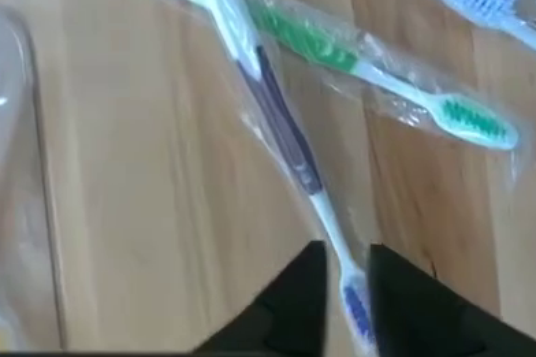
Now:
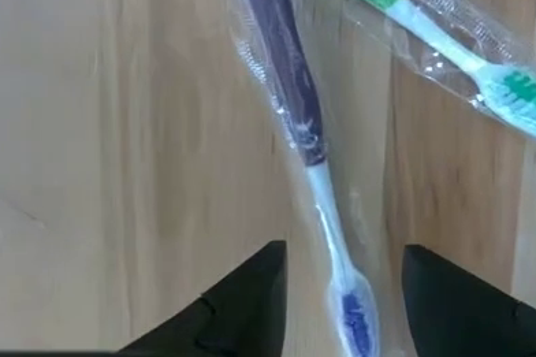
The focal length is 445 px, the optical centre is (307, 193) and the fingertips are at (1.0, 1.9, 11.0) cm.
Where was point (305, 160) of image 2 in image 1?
[307, 191]
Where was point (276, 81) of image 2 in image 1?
[278, 138]
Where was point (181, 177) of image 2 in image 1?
[227, 216]
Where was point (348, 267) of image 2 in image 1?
[350, 268]
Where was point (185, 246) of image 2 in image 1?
[237, 266]
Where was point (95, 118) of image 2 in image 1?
[168, 182]
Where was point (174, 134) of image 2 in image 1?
[217, 186]
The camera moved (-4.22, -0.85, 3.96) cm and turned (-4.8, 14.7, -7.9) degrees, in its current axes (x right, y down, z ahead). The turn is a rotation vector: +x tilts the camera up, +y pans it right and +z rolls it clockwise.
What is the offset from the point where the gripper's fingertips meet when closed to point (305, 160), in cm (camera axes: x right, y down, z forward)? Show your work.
Same point in image 1: (307, 191)
Lens distortion: small
Without the rotation = (307, 191) rotated by (4.8, -14.7, 7.9) degrees = (193, 145)
Shift in x = 193 - 305 = -112 px
Pixels from centre = 193 - 307 = -114 px
Depth = (focal length * move right - pixels from centre * move ahead) / shift = (445 * (-4.22) - (-114) * 3.96) / (-112) = (-1877.9 - (-451.44)) / (-112) = -1426.46 / (-112) = 12.7 cm
Right of the camera = (x - centre x) * depth / focal length = (305 - 307) * 12.7 / 445 = -0.1 cm
Down from the camera = (y - centre y) * depth / focal length = (160 - 193) * 12.7 / 445 = -0.9 cm
Offset = (right, down, depth) - fingertips = (-0.1, -0.9, 12.7) - (1.0, 1.9, 11.0) = (-1.1, -2.8, 1.7) cm
Is that point where the fingertips would close? no
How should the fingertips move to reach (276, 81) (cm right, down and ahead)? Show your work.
Same point in image 1: (278, 138)
Lens distortion: small
Without the rotation = (278, 138) rotated by (4.8, -14.7, 7.9) degrees = (169, 84)
Shift in x = 169 - 276 = -107 px
Pixels from centre = 169 - 307 = -138 px
Depth = (focal length * move right - pixels from centre * move ahead) / shift = (445 * (-4.22) - (-138) * 3.96) / (-107) = (-1877.9 - (-546.48)) / (-107) = -1331.42 / (-107) = 12.4 cm
Right of the camera = (x - centre x) * depth / focal length = (276 - 307) * 12.4 / 445 = -0.9 cm
Down from the camera = (y - centre y) * depth / focal length = (81 - 193) * 12.4 / 445 = -3.1 cm
Offset = (right, down, depth) - fingertips = (-0.9, -3.1, 12.4) - (1.0, 1.9, 11.0) = (-1.9, -5.0, 1.4) cm
Is that point where the fingertips would close? no
